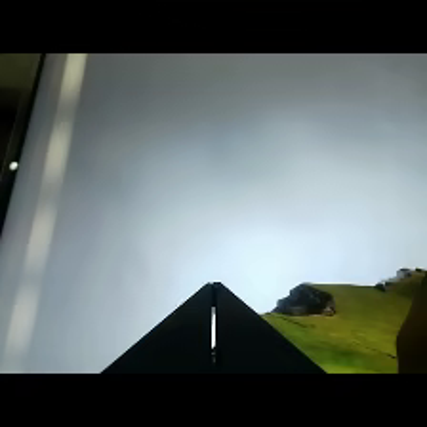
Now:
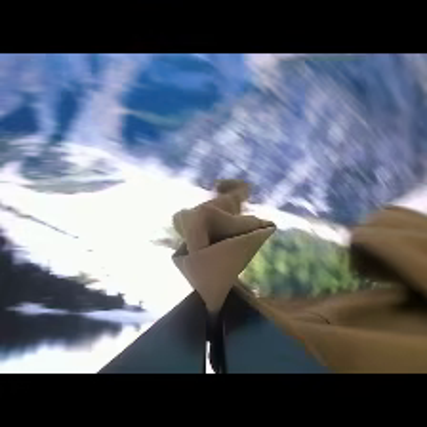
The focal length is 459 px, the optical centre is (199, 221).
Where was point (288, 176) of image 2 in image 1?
out of view
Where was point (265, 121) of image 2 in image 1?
out of view
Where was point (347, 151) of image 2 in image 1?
out of view
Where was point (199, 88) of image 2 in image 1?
out of view
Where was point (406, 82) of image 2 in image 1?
out of view
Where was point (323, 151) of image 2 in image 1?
out of view
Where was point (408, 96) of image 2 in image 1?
out of view
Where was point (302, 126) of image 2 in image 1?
out of view
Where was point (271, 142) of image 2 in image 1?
out of view
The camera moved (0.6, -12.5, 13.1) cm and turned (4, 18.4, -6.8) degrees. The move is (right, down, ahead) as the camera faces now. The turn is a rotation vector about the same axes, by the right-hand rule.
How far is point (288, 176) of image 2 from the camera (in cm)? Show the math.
Match in image 1: out of view, so can't triangulate
Depth by eye ~ 52.1 cm
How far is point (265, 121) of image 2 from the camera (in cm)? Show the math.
Match in image 1: out of view, so can't triangulate
Depth by eye ~ 54.9 cm
